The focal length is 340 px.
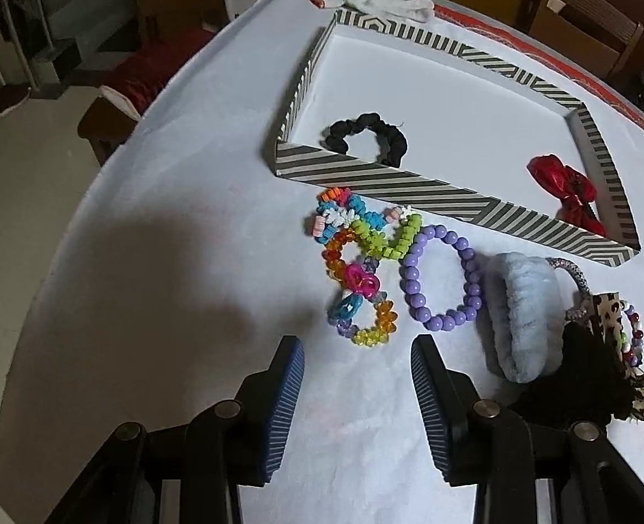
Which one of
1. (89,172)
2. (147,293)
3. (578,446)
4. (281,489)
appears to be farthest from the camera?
(89,172)

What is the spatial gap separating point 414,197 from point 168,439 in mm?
203

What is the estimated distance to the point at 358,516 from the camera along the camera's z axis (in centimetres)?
15.1

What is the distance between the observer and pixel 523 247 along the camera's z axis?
0.237 meters

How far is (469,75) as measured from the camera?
32.8cm

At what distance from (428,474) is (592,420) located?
0.130 m

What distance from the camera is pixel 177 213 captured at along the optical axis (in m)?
0.214

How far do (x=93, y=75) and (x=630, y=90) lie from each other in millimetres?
2336

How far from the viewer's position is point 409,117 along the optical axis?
10.94 inches

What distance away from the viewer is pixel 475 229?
23.6cm

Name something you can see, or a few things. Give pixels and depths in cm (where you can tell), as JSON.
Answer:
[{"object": "black scrunchie", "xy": [367, 137], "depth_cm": 25.6}, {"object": "red bow", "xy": [567, 184], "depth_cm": 25.8}, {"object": "striped tray", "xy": [414, 187], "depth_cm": 21.4}, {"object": "pale blue scrunchie", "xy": [525, 317], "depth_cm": 17.4}, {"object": "purple bead bracelet", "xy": [442, 278]}]

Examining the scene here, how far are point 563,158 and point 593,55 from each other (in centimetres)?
81.9

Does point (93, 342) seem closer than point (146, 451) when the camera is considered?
No

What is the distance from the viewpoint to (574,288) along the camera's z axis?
0.751 feet

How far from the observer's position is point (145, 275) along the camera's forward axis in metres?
0.195

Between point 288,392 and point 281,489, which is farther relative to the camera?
point 281,489

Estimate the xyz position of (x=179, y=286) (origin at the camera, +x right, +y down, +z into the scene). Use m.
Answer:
(-0.087, 0.015, 0.194)

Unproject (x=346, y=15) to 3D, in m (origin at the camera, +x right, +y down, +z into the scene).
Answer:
(0.019, -0.266, 0.300)
